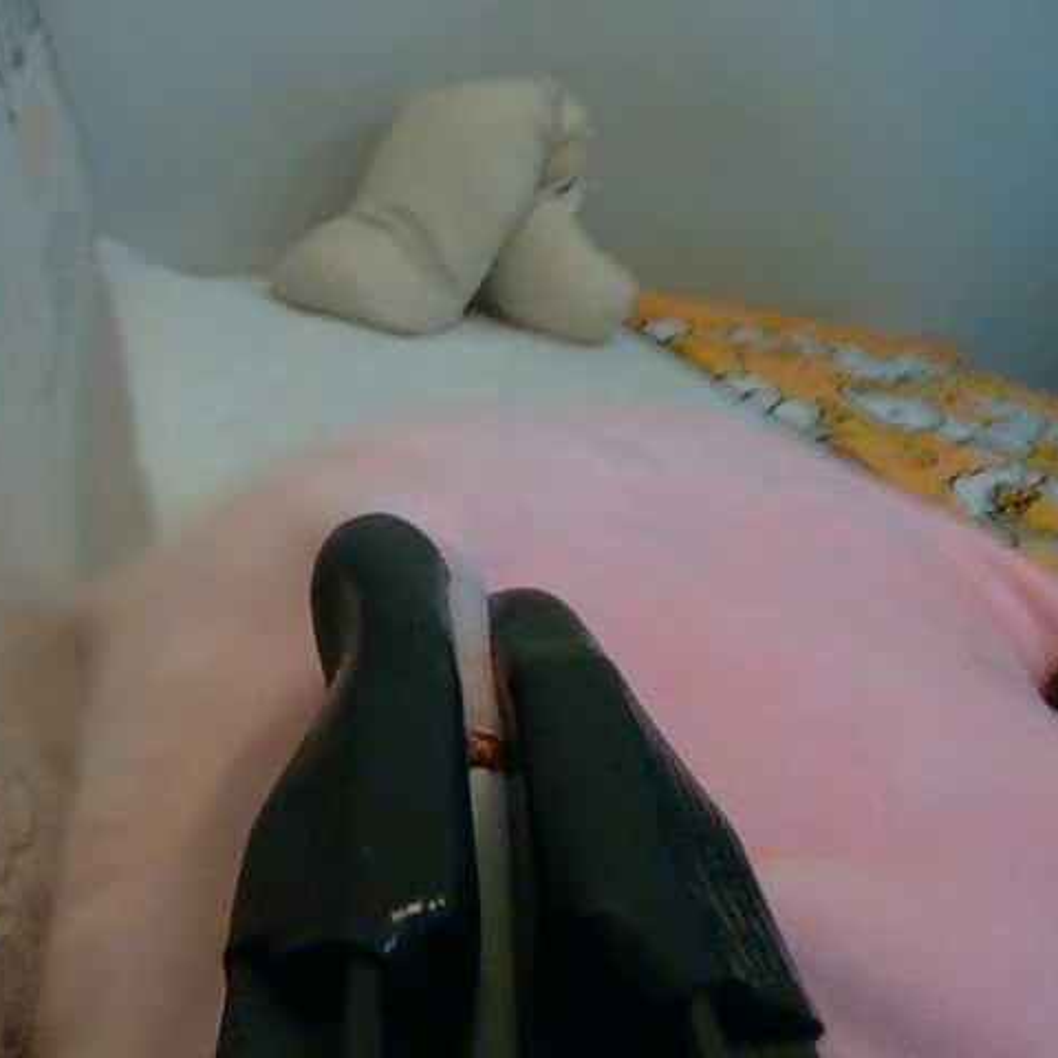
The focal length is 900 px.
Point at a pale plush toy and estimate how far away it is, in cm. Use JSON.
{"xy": [468, 197], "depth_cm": 106.1}
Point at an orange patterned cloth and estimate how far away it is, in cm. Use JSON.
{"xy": [962, 439], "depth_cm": 115.1}
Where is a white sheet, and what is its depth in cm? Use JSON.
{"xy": [336, 384], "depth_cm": 86.9}
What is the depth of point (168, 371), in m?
0.815
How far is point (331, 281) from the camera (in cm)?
101.7
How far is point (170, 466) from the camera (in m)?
0.678
